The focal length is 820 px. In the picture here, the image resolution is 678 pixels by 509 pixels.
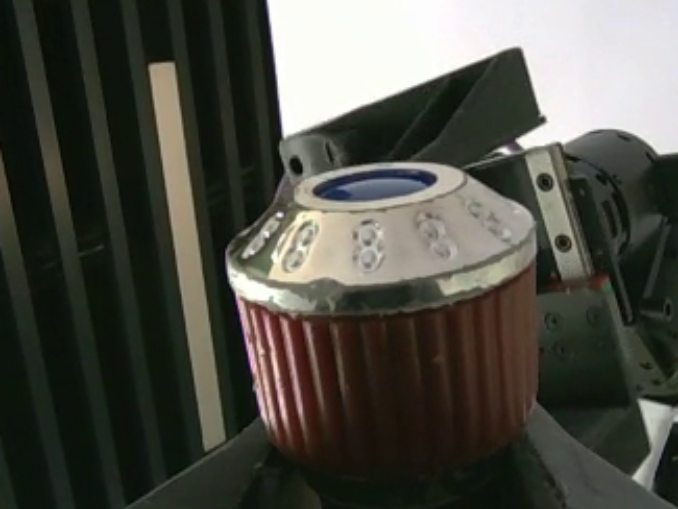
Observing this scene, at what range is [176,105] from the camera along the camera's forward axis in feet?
7.64

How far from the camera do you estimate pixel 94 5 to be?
2.11m

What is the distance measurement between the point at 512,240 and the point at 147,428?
97.89 inches

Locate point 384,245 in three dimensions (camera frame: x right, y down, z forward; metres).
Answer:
(0.005, -0.001, 0.095)

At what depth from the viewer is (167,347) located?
2499 mm

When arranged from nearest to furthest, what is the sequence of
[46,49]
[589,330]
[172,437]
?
[589,330], [46,49], [172,437]

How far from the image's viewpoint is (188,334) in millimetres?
2569

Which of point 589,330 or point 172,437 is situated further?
point 172,437

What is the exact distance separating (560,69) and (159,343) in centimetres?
191.8

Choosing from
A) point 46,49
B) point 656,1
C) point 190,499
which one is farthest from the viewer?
point 46,49

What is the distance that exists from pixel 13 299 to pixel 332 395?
205.8cm

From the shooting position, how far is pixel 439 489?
100 mm

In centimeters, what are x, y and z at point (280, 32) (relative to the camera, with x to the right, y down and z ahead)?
(-6.6, -25.5, 96.3)

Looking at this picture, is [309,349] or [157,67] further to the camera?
[157,67]

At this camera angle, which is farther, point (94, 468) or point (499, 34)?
point (94, 468)

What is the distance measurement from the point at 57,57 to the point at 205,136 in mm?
539

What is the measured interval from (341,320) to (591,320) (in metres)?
0.17

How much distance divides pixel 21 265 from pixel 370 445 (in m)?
2.04

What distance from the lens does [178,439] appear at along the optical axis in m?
2.61

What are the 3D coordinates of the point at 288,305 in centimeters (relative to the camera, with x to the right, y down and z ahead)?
(-0.6, 0.6, 9.5)

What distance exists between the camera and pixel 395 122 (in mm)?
254

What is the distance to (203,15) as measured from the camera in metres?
2.36

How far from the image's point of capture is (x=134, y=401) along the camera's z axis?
242.2 centimetres
